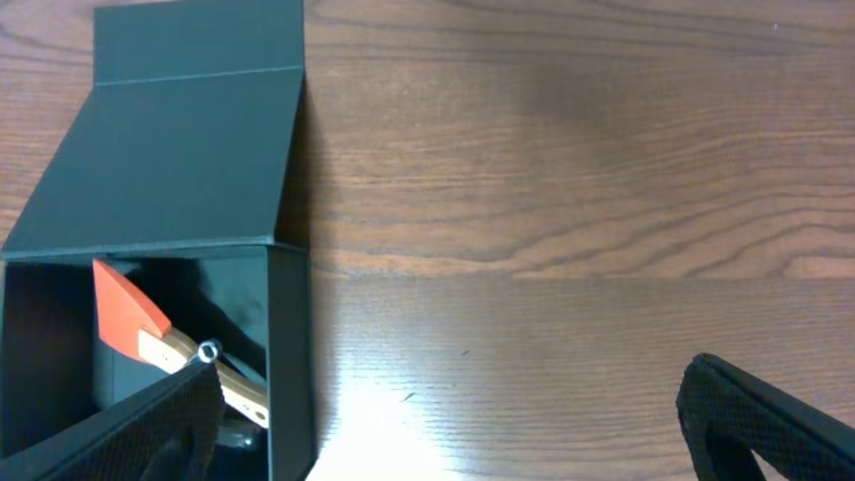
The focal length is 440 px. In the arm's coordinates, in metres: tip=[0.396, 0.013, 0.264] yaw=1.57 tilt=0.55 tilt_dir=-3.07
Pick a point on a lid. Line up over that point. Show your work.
Lid: pixel (164, 175)
Where the gripper would land: (440, 320)
Offset right in the picture ≈ -0.211 m
Offset up in the picture ≈ 0.112 m
Picture right, in the arm's axes = (cos(yaw), sin(yaw)) = (cos(1.57), sin(1.57)) = (0.001, 1.000)
Picture up, in the arm's axes = (-sin(yaw), cos(yaw)) = (-1.000, 0.001)
Move = offset right · picture right + offset up · picture up = -0.211 · (0.001, 1.000) + 0.112 · (-1.000, 0.001) = (-0.112, -0.211) m
Target = tip + move = (0.396, 0.013) + (-0.112, -0.211) = (0.284, -0.198) m
Distance to move = √((-0.112)² + (-0.211)²) = 0.239 m
Lined up before moving (within 0.02 m)? 0.239 ≥ 0.02, so no
